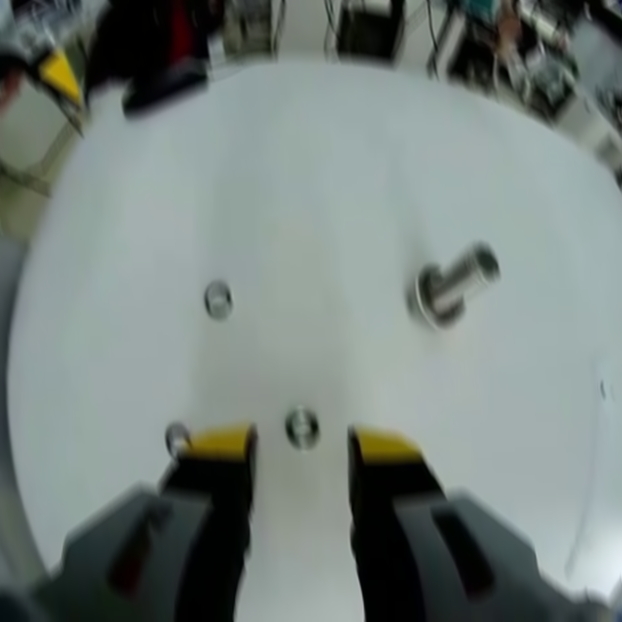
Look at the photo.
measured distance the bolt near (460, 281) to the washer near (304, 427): 115 millimeters
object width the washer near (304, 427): 19 millimeters
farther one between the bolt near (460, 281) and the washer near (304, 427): the washer
